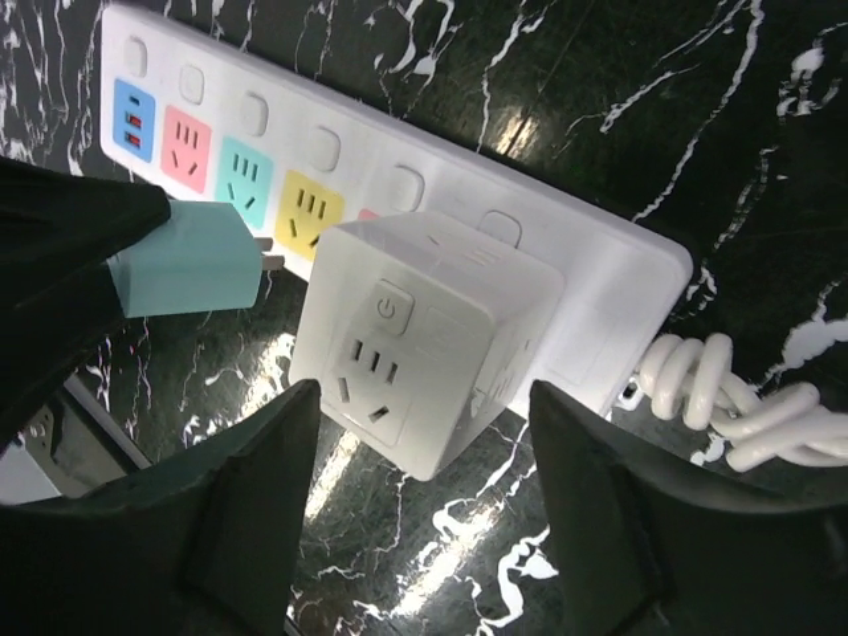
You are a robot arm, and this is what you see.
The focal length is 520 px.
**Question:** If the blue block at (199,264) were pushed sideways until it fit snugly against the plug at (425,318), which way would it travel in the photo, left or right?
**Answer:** right

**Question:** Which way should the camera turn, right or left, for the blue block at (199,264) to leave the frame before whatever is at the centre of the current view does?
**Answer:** right

